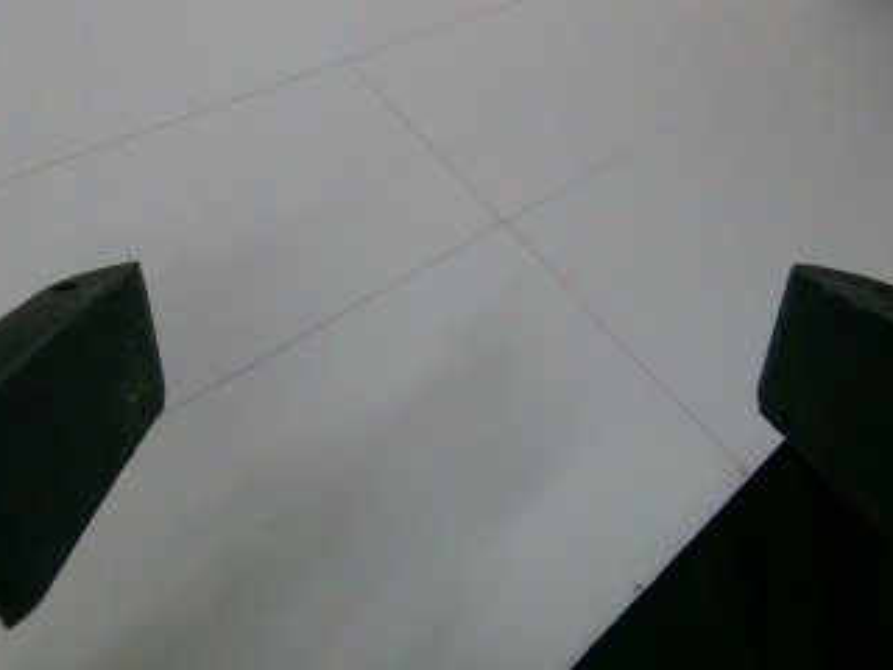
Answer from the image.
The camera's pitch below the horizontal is 58 degrees.
